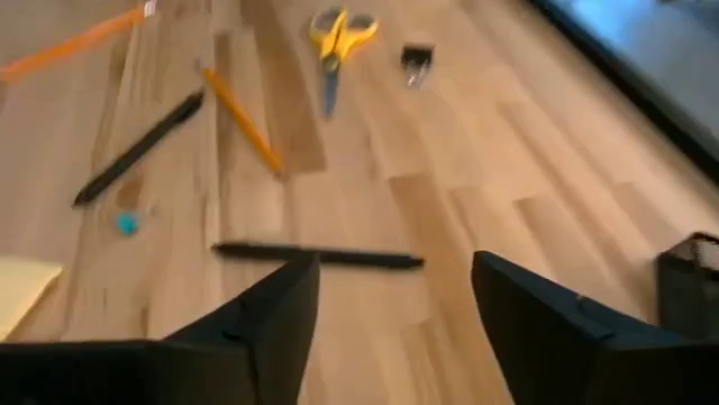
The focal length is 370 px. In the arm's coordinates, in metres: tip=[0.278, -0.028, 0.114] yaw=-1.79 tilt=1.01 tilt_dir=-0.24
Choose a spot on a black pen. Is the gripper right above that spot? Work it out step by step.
Black pen: at (185, 110)
Where the gripper would land: (375, 372)
Gap right in the picture ~ -0.170 m
Gap up in the picture ~ 0.213 m
Picture right, in the arm's axes = (cos(yaw), sin(yaw)) = (cos(-1.79), sin(-1.79)) = (-0.217, -0.976)
Picture up, in the arm's axes = (-sin(yaw), cos(yaw)) = (0.976, -0.217)
Move = gap right * picture right + gap up * picture up = -0.170 * (-0.217, -0.976) + 0.213 * (0.976, -0.217) = (0.245, 0.120) m
Target = tip + move = (0.278, -0.028) + (0.245, 0.120) = (0.523, 0.092) m
Distance to move = sqrt(0.245**2 + 0.120**2) = 0.273 m
Lined up (within 0.02 m)? 0.273 >= 0.02, so no
